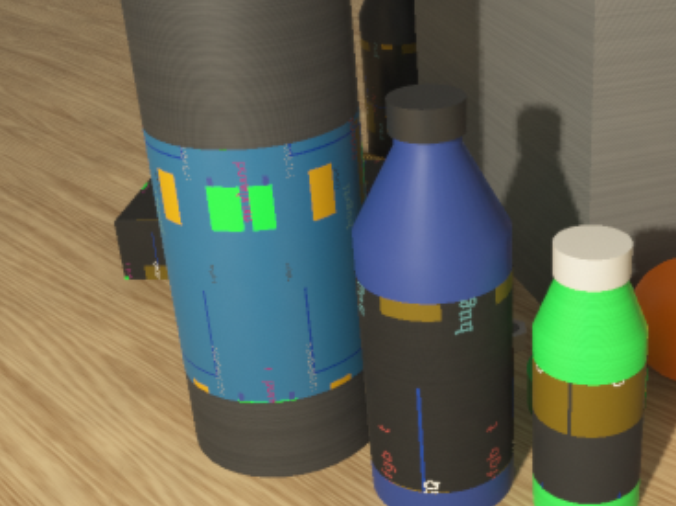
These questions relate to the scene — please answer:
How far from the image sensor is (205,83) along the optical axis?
1.320ft

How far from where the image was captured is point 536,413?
0.42 m

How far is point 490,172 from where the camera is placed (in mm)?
635

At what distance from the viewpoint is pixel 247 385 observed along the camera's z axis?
18.16 inches

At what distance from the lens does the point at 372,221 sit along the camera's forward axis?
40.2 centimetres

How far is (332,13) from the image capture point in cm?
40.9

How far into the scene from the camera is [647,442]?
47.6 cm

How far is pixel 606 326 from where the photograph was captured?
0.39 m
